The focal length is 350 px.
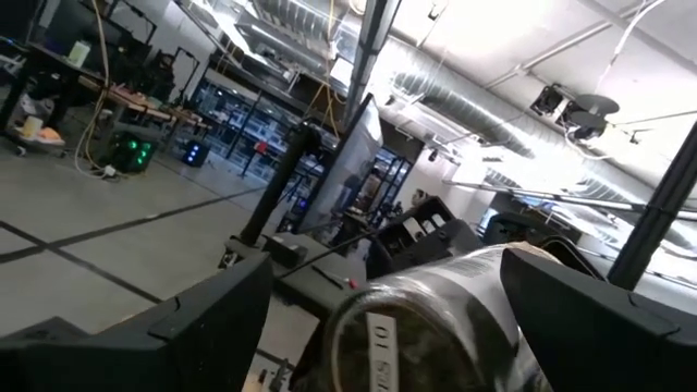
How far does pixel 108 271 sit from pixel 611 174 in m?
4.966

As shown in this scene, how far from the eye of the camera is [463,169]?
5.336 m

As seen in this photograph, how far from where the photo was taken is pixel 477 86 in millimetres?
4064

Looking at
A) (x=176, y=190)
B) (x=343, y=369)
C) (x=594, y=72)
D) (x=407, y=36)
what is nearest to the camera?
(x=343, y=369)

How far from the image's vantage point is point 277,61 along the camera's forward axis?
533.9 centimetres

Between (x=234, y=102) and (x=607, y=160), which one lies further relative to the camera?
(x=234, y=102)

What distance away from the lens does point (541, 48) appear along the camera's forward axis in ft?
10.245

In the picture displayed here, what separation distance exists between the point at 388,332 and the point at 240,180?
230.77 inches

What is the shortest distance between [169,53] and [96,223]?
3.008 meters

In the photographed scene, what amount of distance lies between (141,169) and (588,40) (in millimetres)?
4725

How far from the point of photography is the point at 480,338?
8.4 centimetres

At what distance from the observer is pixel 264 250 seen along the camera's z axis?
1041 millimetres

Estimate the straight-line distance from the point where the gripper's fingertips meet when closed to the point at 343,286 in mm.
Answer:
1048

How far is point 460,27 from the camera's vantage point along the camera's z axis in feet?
11.195

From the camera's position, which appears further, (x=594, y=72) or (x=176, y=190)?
(x=176, y=190)

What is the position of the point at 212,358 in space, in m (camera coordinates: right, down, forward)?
(-0.028, 0.033, 0.072)

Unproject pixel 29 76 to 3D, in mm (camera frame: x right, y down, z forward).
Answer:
(-2823, -1082, 3072)

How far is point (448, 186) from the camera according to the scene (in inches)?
212.26

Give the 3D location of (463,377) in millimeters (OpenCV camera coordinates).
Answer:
(26, 41, 80)

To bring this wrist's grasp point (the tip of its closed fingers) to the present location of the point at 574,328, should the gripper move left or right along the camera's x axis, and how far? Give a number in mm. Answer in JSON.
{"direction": "right", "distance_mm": 39}

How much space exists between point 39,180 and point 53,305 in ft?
5.506

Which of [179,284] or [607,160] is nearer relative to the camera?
[179,284]

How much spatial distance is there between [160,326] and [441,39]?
13.619ft

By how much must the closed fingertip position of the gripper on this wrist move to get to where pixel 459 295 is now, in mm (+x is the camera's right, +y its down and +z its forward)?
(17, 5, -20)

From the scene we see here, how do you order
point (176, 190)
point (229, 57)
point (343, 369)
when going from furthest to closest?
1. point (229, 57)
2. point (176, 190)
3. point (343, 369)

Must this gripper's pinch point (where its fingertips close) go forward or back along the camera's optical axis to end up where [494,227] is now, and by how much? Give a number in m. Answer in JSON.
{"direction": "forward", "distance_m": 0.221}

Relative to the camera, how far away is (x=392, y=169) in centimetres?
521.2
